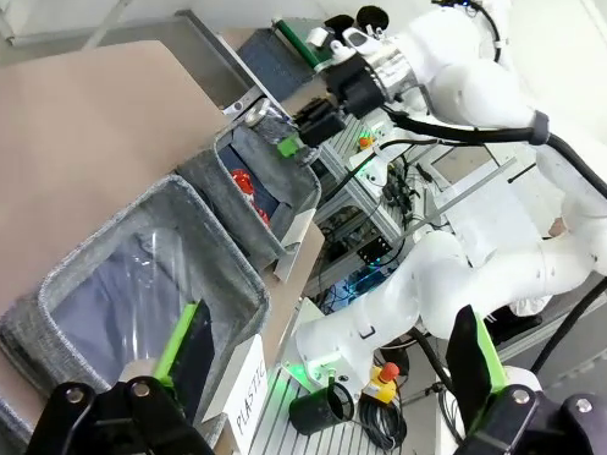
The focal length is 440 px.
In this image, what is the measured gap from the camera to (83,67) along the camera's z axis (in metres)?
0.67

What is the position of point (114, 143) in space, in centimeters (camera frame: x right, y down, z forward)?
(-29.4, -12.8, 63.8)

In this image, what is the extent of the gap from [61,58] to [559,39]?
3078 mm

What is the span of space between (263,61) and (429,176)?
1.43m

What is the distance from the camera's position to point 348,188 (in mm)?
1985

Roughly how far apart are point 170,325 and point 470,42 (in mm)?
577

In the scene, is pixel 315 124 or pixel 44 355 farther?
pixel 315 124

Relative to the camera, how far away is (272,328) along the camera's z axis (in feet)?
2.29

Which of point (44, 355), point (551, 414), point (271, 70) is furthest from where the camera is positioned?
point (271, 70)

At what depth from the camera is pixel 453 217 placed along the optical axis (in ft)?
6.55

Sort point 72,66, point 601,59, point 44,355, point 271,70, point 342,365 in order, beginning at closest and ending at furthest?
point 44,355, point 72,66, point 342,365, point 271,70, point 601,59

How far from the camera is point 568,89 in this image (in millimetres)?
2674

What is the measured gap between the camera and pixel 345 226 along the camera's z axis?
2.48m

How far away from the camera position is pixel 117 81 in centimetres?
72.4

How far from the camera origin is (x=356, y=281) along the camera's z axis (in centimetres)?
221.9

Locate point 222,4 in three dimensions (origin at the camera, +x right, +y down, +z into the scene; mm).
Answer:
(-635, -1746, 3140)

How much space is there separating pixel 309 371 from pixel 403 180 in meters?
1.79

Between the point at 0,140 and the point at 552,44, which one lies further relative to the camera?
the point at 552,44

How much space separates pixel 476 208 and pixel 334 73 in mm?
1541

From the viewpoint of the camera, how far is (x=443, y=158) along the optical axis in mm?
2801

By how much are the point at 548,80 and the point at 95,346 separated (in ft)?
10.56

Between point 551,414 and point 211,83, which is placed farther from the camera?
point 211,83

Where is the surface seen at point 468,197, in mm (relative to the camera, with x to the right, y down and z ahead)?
(771, -136, 1973)
